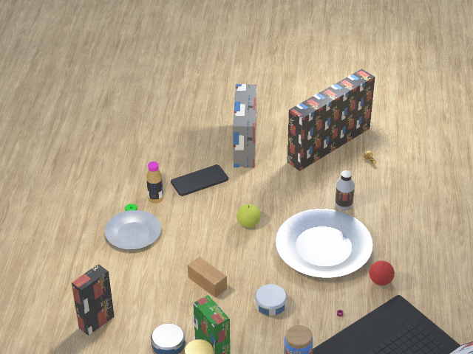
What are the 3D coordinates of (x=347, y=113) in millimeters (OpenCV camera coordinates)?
(334, -192, 3113)

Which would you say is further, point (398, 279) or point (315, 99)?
point (315, 99)

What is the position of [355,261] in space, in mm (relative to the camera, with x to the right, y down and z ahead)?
(320, 228, 2799)

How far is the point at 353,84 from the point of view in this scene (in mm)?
3083

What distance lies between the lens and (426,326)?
103.44 inches

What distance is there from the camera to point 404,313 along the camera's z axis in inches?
104.69

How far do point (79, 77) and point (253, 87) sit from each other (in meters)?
0.660

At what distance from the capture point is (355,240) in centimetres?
286.4

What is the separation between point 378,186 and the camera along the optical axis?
3.042 m

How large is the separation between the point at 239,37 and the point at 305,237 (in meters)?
1.017

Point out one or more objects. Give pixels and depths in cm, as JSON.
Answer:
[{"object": "jar", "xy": [298, 341], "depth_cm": 242.4}, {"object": "box", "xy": [244, 125], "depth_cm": 300.7}]

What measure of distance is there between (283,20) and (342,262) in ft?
3.983

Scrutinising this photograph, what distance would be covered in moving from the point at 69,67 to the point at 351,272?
1.308 metres

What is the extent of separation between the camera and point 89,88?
134.40 inches

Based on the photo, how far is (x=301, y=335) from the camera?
7.997 feet

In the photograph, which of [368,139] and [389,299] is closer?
[389,299]

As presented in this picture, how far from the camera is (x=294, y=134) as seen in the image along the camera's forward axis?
302.9 centimetres

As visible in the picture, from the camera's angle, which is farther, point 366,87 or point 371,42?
point 371,42
